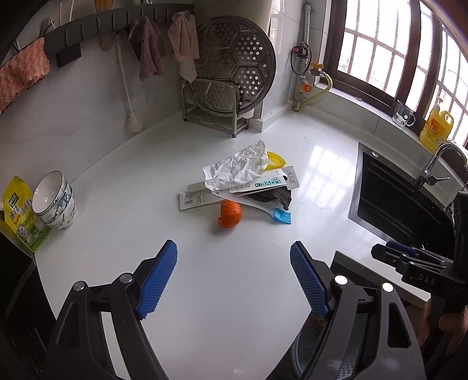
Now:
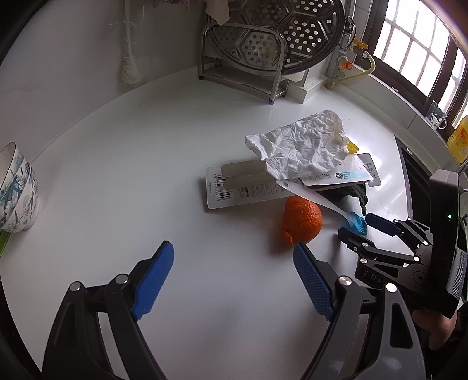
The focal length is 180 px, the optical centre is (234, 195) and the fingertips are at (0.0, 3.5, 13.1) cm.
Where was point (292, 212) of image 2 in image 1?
[222, 208]
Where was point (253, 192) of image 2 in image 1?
[203, 199]
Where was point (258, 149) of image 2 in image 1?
[205, 175]
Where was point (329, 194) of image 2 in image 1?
[253, 197]
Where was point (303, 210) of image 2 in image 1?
[227, 206]
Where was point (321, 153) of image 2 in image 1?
[245, 172]
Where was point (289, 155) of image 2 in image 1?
[222, 176]
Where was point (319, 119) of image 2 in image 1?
[251, 149]
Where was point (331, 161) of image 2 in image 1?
[250, 176]
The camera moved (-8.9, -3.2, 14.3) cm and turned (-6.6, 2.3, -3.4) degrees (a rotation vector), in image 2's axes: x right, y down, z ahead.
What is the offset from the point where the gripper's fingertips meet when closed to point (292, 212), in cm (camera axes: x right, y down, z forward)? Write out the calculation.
Match in image 1: (222, 208)
Lens distortion: small
Corrected for the turn = (222, 208) rotated by (6.6, -2.3, 3.4) degrees = (215, 186)
Shift in x = 215 − 292 = -77 px
Pixels from centre = 215 − 234 = -19 px
Depth = (focal length × move right − pixels from centre × move ahead) ÷ shift = (180 × (-8.9) − (-19) × 14.3) ÷ (-77) = (-1602 − (-271.7)) ÷ (-77) = -1330.3 ÷ (-77) = 17.3 cm
Right of the camera ≈ 5.8 cm
Down from the camera ≈ 1.7 cm
From the fingertips = (right, down, depth) − fingertips = (5.8, 1.7, 17.3) − (0.0, 3.5, 13.1) = (5.8, -1.8, 4.2) cm
Is that point where the fingertips would close? no
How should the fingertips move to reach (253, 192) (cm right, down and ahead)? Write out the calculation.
Match in image 1: (203, 199)
Lens distortion: small
Corrected for the turn = (203, 199) rotated by (6.6, -2.3, 3.4) degrees = (196, 176)
Shift in x = 196 − 253 = -57 px
Pixels from centre = 196 − 234 = -38 px
Depth = (focal length × move right − pixels from centre × move ahead) ÷ shift = (180 × (-8.9) − (-38) × 14.3) ÷ (-57) = (-1602 − (-543.4)) ÷ (-57) = -1058.6 ÷ (-57) = 18.6 cm
Right of the camera = (x − centre x) × depth ÷ focal length = (253 − 234) × 18.6 ÷ 180 = 2.0 cm
Down from the camera = (y − centre y) × depth ÷ focal length = (192 − 195) × 18.6 ÷ 180 = -0.3 cm
From the fingertips = (right, down, depth) − fingertips = (2.0, -0.3, 18.6) − (0.0, 3.5, 13.1) = (2.0, -3.8, 5.5) cm
Is that point where the fingertips would close? no
